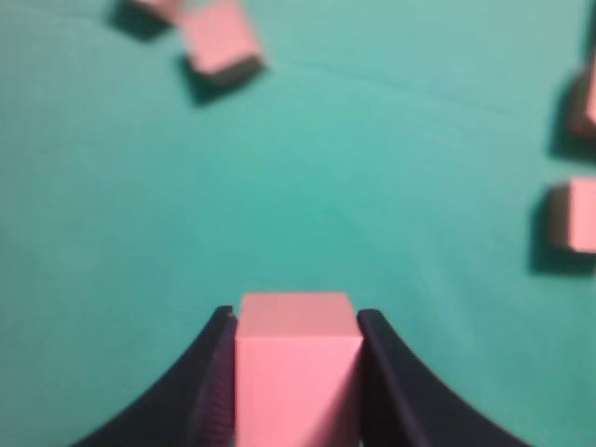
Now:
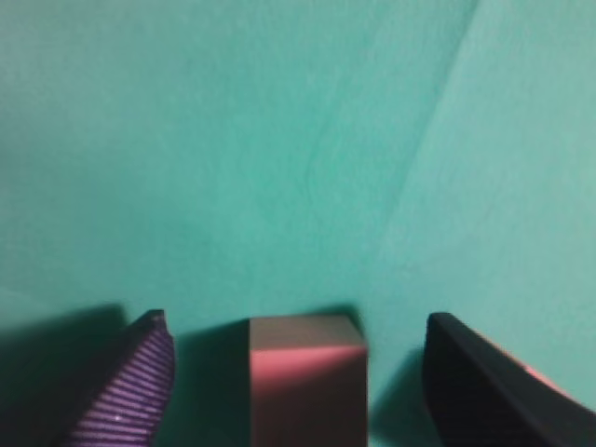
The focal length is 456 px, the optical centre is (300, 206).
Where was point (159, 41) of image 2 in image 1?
out of view
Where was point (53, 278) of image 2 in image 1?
out of view
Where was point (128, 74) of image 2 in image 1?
out of view
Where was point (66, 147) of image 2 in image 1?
out of view
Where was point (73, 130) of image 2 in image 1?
out of view
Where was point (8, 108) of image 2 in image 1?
out of view
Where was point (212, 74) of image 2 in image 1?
out of view
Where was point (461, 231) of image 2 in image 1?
out of view
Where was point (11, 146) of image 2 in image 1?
out of view
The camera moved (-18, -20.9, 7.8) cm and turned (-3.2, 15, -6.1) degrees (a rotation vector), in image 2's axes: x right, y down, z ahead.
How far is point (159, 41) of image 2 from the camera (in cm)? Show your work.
Match in image 1: out of view, so can't triangulate
Estimated depth ≈ 13.4 cm
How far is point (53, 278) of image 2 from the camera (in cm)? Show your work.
Match in image 1: out of view, so can't triangulate
Estimated depth ≈ 13.9 cm
